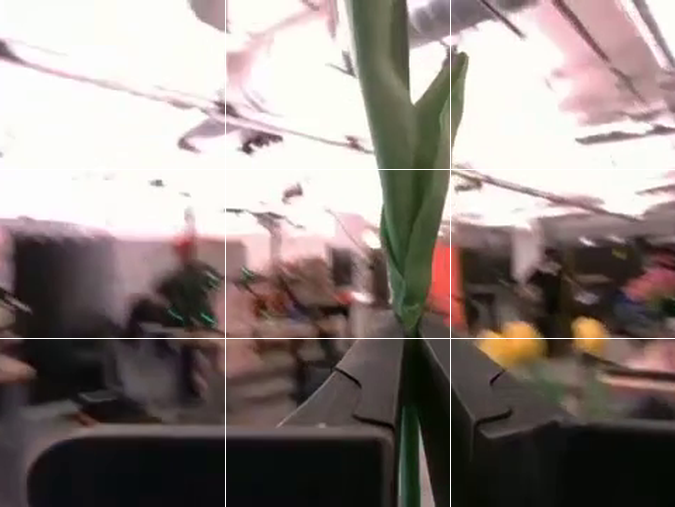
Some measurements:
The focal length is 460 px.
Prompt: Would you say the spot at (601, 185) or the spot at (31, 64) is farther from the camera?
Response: The spot at (601, 185)

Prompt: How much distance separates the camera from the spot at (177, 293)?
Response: 4.25 meters

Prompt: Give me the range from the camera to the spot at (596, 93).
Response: 3.76 meters

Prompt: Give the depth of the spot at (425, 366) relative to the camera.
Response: 0.09 meters

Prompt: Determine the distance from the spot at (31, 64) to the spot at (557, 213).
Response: 4.49 meters

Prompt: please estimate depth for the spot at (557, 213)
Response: 4.62 meters

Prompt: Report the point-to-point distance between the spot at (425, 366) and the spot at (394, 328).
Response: 0.01 meters

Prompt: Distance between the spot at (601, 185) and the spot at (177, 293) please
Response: 4.27 meters

